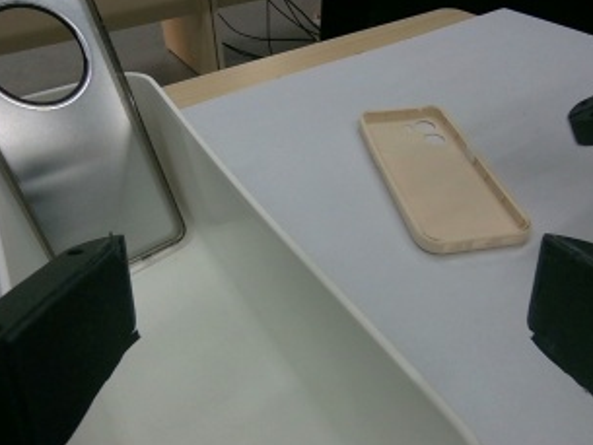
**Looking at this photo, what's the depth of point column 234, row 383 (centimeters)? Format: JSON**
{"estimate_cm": 21.3}

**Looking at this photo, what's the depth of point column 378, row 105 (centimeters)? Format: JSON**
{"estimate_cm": 41.7}

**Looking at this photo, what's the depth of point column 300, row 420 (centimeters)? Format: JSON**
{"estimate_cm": 20.0}

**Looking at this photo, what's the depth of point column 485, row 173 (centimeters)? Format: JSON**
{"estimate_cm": 33.0}

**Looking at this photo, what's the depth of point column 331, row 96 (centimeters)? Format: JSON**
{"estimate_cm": 43.1}

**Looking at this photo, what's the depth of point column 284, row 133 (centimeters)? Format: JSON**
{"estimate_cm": 38.2}

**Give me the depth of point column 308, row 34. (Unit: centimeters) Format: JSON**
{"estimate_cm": 217.2}

